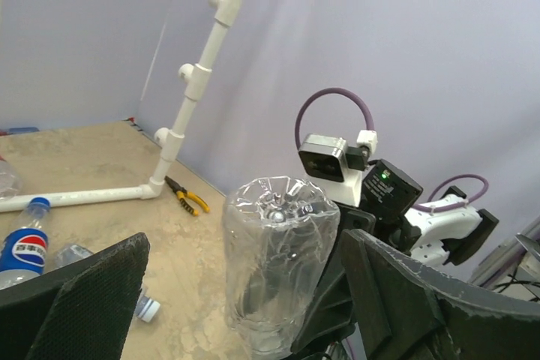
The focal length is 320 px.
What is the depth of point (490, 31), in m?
0.604
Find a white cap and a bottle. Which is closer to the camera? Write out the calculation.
White cap: pixel (151, 305), depth: about 49.4 cm
Bottle: pixel (20, 262), depth: about 42.7 cm
Depths: 42.7 < 49.4
Closer to the camera: bottle
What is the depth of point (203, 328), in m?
0.545
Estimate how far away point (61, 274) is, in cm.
9.2
